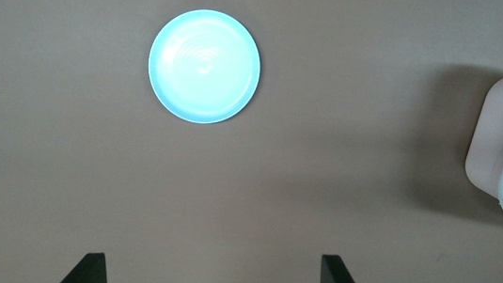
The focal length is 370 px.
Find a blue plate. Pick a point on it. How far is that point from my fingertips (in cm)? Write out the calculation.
Where the fingertips would meet: at (213, 275), depth ~ 16.4 cm
Blue plate: at (205, 60), depth ~ 61.0 cm
Ahead = object depth - fingertip depth = 61.0 - 16.4 = 44.6 cm
Right of the fingertips ~ -4.1 cm
Down from the fingertips ~ -19.1 cm
Total distance = sqrt(ahead**2 + right**2 + down**2) = sqrt(44.6**2 + (-4.1)**2 + (-19.1)**2) = 48.7 cm
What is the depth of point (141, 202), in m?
0.663
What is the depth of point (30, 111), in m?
0.647
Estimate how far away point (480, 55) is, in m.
0.594
